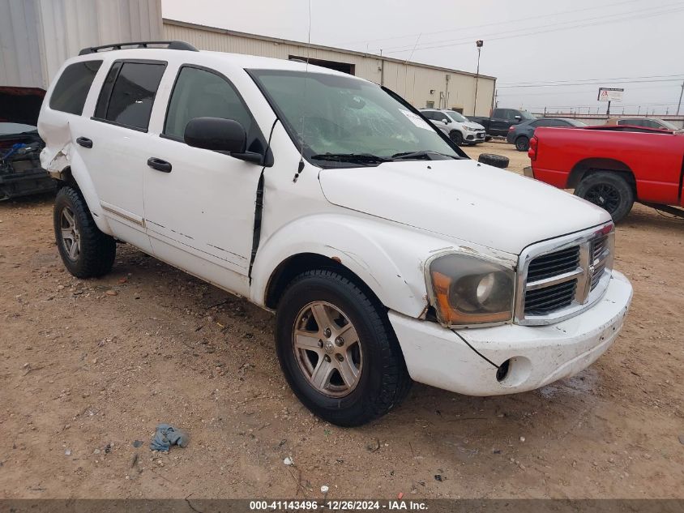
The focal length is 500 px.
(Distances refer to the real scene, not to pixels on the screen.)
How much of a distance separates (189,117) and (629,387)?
3.26 m

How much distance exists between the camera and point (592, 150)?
7134 mm

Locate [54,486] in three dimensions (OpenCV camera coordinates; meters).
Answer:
(-1.25, 1.00, 2.19)

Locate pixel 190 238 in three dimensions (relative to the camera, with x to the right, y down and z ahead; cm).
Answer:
(-96, -11, 319)

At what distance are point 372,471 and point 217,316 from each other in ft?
6.47

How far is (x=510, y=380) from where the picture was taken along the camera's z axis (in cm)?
218

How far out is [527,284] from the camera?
218 centimetres

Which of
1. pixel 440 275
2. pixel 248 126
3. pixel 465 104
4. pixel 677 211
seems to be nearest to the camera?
pixel 440 275

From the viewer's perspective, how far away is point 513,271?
83.4 inches

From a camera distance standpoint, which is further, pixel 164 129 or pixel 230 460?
pixel 164 129

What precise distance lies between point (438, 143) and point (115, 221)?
8.10 ft

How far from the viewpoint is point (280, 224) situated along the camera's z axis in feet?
8.79

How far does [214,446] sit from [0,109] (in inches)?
327

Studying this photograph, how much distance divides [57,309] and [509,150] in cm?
2074

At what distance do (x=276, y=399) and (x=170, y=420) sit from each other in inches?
22.6

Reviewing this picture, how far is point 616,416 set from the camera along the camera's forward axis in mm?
2835

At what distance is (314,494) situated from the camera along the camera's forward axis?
7.24 feet

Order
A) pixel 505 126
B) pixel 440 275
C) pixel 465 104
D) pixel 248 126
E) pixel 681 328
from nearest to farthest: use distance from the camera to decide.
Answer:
pixel 440 275
pixel 248 126
pixel 681 328
pixel 505 126
pixel 465 104

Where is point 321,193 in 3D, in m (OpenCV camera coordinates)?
(-0.10, -0.32, 2.52)

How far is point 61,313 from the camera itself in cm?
386

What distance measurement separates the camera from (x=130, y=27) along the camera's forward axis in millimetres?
9565

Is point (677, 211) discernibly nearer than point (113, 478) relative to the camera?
No

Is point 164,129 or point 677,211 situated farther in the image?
point 677,211
